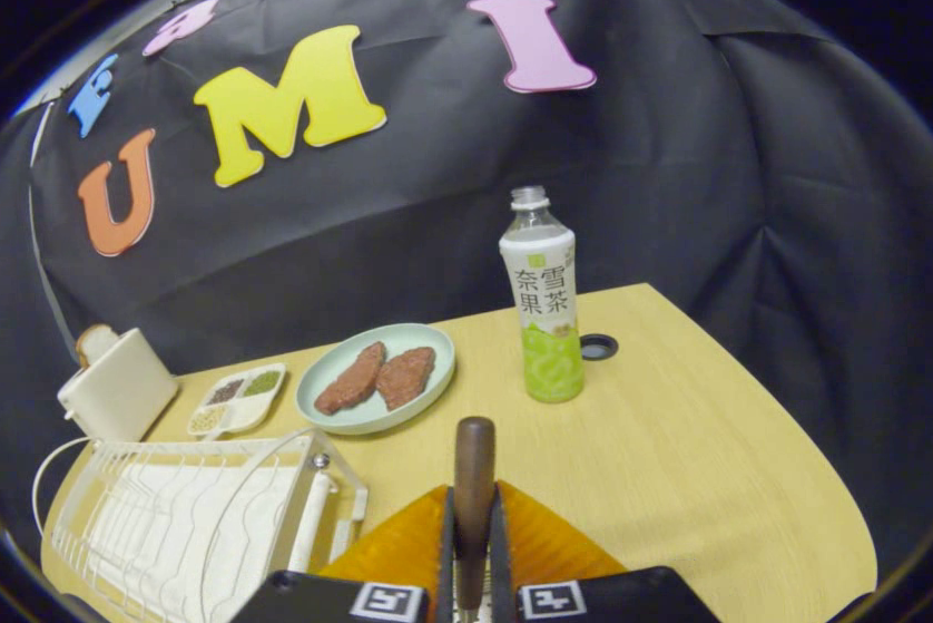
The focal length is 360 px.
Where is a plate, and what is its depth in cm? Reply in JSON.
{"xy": [375, 377], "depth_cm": 40.2}
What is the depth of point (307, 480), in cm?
20.0
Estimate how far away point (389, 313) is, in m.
0.626
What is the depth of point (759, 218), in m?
0.513
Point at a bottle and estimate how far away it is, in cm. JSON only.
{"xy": [544, 299], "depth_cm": 26.0}
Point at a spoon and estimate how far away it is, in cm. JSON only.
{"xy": [473, 494], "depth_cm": 12.0}
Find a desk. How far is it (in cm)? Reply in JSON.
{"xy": [696, 460], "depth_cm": 23.2}
